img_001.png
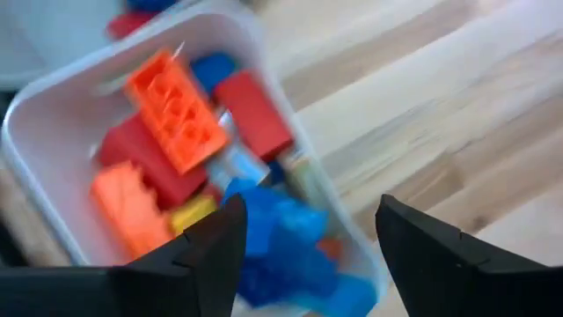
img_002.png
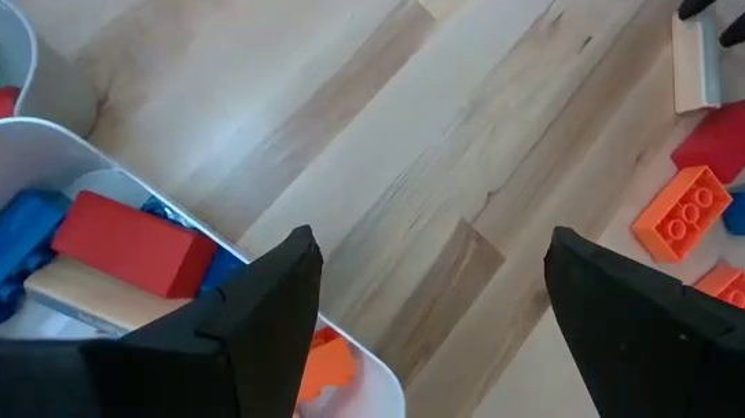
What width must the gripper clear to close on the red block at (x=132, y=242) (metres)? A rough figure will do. ~0.03 metres
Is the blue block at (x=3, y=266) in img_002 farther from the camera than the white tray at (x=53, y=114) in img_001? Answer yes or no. Yes
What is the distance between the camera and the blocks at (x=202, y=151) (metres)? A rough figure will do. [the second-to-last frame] ~0.17 metres
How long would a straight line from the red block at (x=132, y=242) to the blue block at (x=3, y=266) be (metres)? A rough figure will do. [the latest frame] ~0.05 metres
